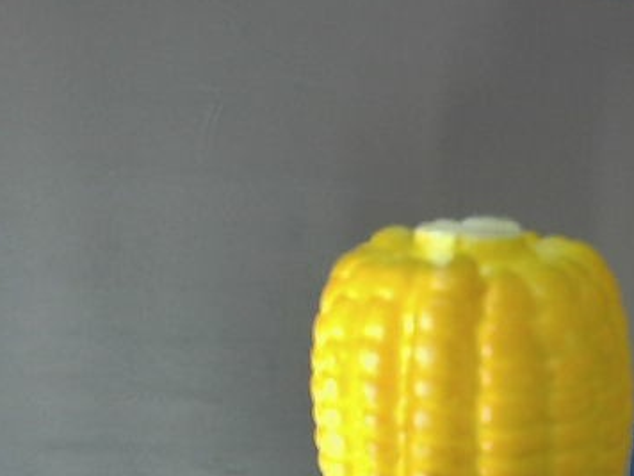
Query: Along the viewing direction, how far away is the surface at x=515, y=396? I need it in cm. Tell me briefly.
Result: It's roughly 10.9 centimetres from the lens.
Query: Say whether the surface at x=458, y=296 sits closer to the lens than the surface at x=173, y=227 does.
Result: yes
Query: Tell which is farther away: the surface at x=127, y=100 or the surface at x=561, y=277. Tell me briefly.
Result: The farther one is the surface at x=127, y=100.
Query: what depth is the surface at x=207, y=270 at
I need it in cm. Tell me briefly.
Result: Approximately 28.4 centimetres.
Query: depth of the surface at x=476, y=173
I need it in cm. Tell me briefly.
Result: Approximately 27.6 centimetres.
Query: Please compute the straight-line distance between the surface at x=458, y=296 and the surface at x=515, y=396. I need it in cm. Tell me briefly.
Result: About 1.6 centimetres.
